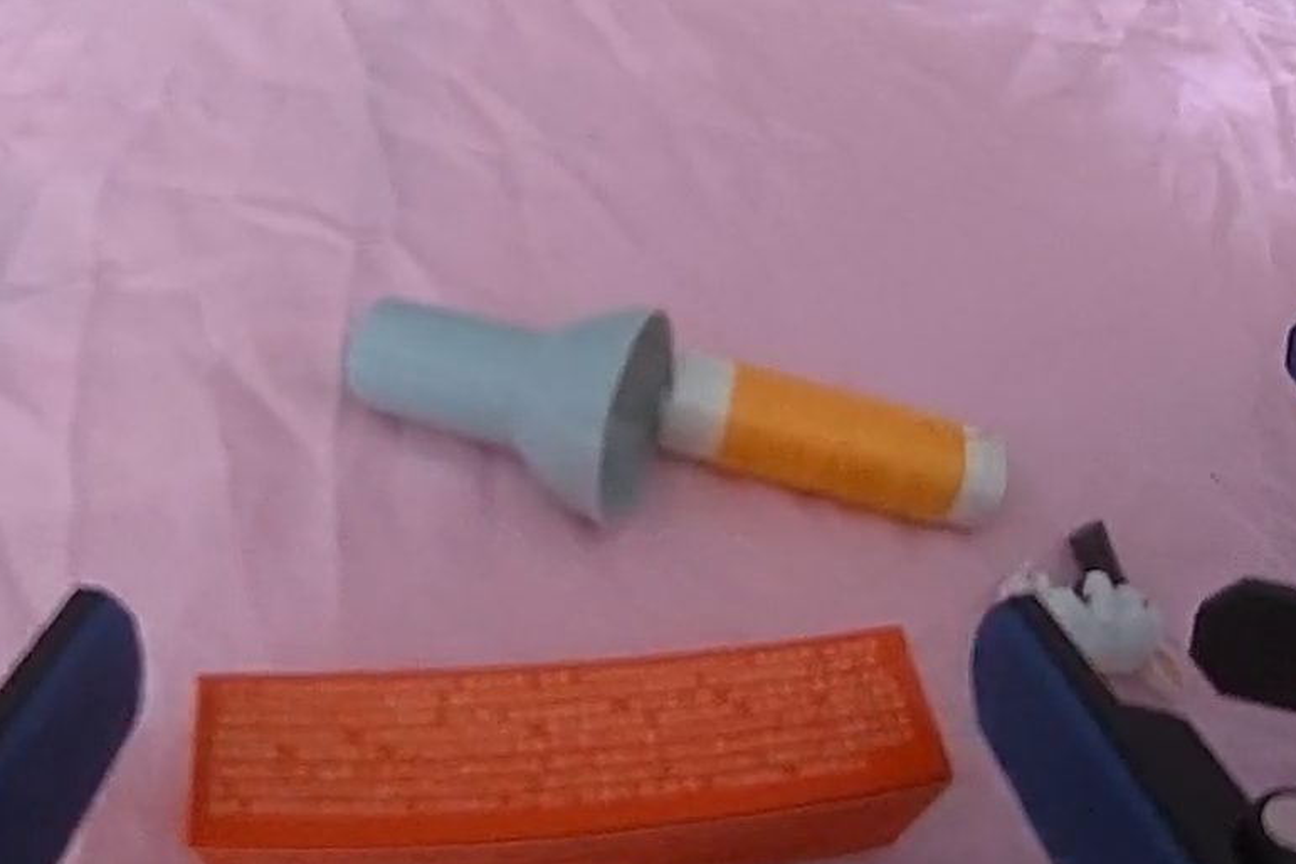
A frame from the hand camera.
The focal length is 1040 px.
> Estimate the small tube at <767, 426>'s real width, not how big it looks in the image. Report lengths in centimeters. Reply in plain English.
About 1.7 centimetres, judging by the image.
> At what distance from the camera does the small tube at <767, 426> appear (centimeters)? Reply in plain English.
15.9 centimetres, roughly.
